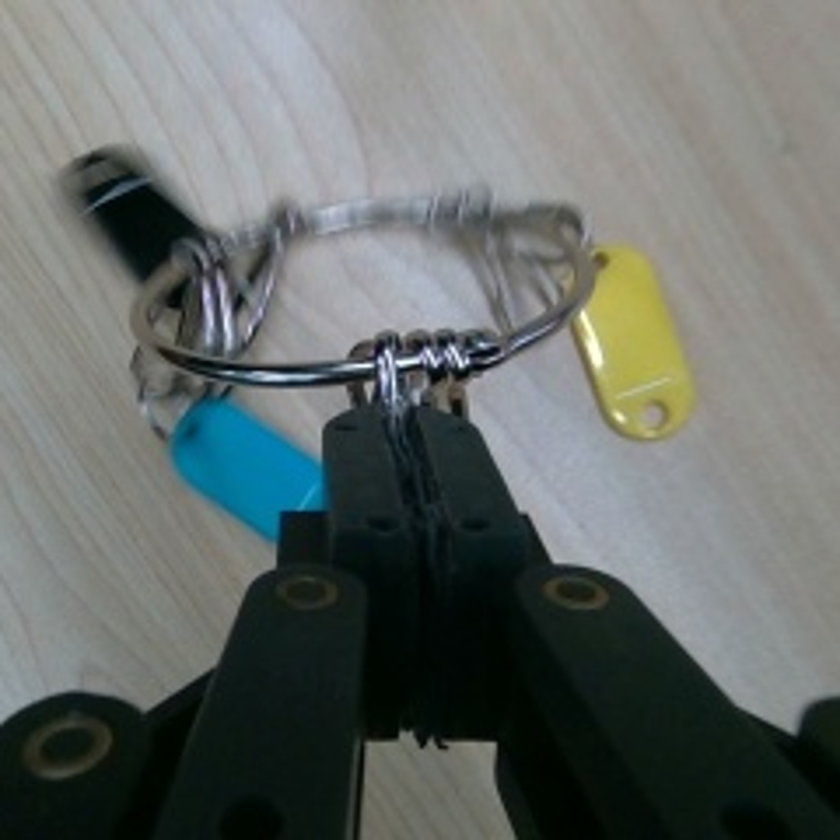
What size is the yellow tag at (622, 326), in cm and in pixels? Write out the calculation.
Real size ~ 4.7 cm
Edge pixels: (595, 252), (662, 436)
Apparent size = sqrt((662 - 595)**2 + (436 - 252)**2) = 196 px
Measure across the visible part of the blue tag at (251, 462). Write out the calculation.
Real size ~ 2.2 cm
Edge pixels: (221, 507), (273, 432)
Apparent size = sqrt((273 - 221)**2 + (507 - 432)**2) = 91 px
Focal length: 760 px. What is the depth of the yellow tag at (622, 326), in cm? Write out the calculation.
Depth = focal length * real size / apparent size = 760 * 4.7 / 196 = 18.2 cm
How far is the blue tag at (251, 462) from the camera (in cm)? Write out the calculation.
Depth = focal length * real size / apparent size = 760 * 2.2 / 91 = 18.4 cm
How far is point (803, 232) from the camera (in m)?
0.183
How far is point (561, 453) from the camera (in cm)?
18.3
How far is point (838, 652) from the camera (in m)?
0.180
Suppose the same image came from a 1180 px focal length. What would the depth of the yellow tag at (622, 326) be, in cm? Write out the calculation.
Depth = focal length * real size / apparent size = 1180 * 4.7 / 196 = 28.3 cm
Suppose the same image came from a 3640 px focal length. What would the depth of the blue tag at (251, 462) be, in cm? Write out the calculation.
Depth = focal length * real size / apparent size = 3640 * 2.2 / 91 = 88.0 cm
